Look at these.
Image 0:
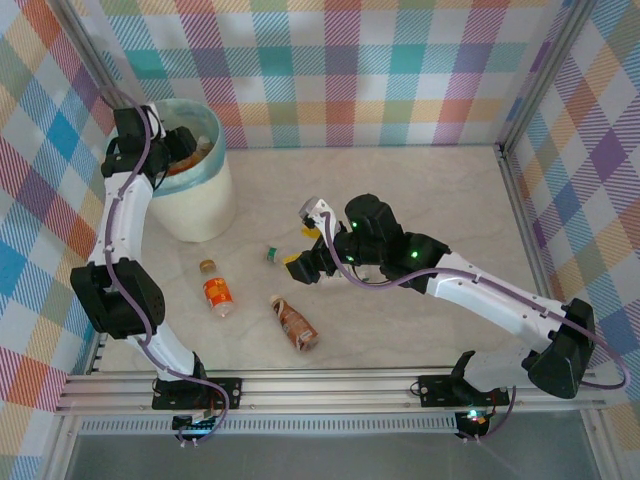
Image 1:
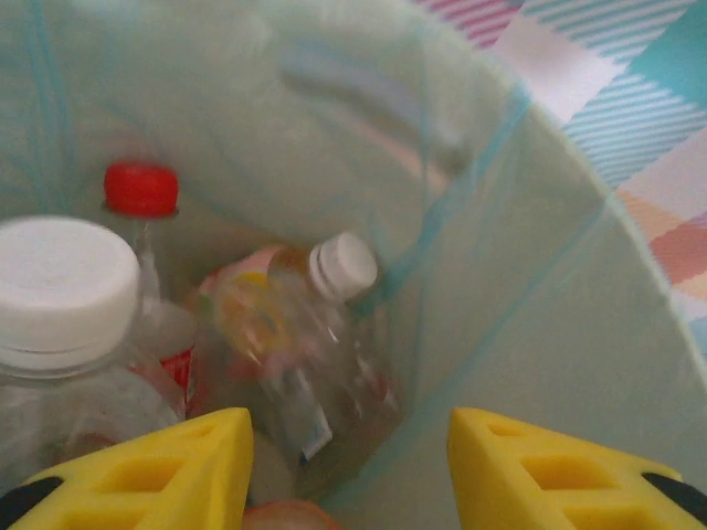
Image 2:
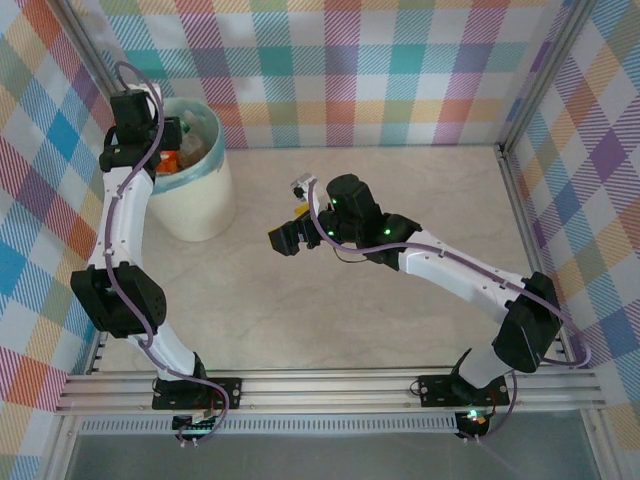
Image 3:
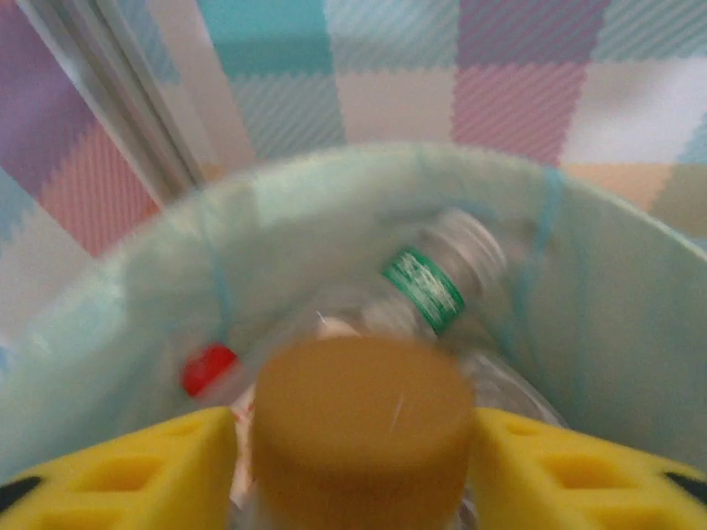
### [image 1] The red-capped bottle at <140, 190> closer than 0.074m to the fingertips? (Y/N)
N

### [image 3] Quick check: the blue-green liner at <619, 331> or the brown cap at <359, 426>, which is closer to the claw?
Given the blue-green liner at <619, 331> and the brown cap at <359, 426>, the closer one to the gripper is the brown cap.

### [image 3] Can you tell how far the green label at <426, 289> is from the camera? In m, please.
The green label at <426, 289> is at a depth of 0.205m.

